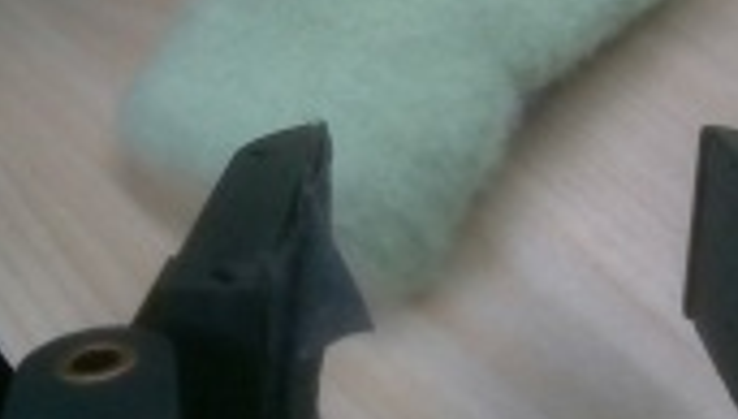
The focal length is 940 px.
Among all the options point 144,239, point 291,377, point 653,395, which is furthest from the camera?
point 144,239

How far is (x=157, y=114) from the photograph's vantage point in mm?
150

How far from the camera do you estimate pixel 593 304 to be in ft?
0.46

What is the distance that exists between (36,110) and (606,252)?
4.10 inches

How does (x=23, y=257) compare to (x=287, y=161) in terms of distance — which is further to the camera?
(x=23, y=257)

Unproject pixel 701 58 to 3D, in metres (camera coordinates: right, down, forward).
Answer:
(0.056, -0.025, 0.153)

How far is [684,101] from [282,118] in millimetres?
65

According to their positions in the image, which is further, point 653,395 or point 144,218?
point 144,218

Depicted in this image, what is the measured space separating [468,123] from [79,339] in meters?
0.07

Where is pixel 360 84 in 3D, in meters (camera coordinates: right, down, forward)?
(-0.001, -0.019, 0.137)

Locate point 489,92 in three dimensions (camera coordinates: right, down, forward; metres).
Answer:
(0.018, -0.017, 0.136)

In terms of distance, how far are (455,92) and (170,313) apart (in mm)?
71

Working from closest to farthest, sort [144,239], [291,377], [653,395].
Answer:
[291,377]
[653,395]
[144,239]

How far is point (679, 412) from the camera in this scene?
0.13 metres

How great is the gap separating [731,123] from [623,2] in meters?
0.03

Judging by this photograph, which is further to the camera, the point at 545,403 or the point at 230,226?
the point at 545,403

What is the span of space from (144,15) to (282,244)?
0.366ft

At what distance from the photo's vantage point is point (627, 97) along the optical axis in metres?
0.15

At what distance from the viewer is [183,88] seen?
148mm

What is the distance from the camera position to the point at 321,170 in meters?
0.10

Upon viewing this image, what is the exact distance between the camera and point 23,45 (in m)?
0.18

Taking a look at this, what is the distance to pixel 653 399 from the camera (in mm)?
132

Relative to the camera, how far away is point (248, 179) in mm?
92
